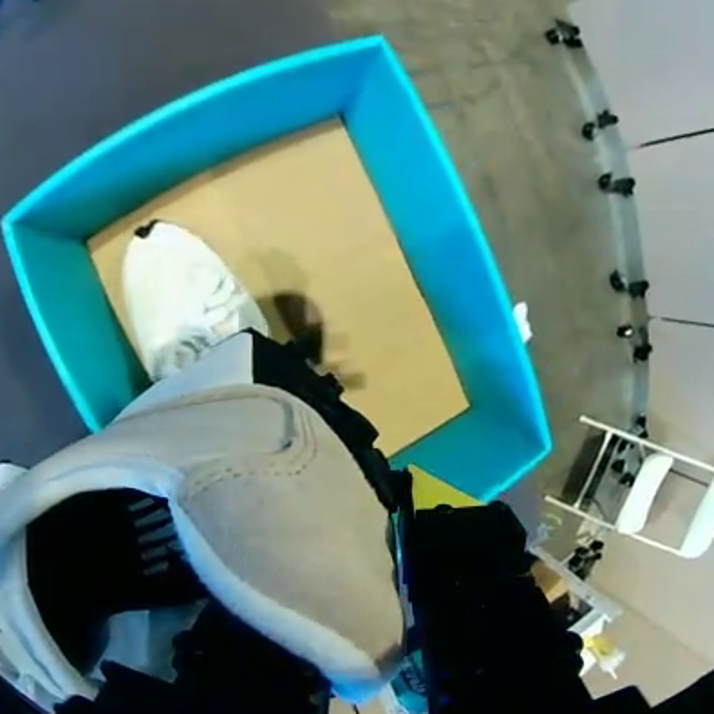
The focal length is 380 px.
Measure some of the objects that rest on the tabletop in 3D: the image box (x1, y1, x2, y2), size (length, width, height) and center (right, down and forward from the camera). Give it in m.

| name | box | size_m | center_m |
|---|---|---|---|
| blue box | [2, 38, 551, 501] | [0.421, 0.367, 0.133] | [-0.087, -0.015, 0.289] |

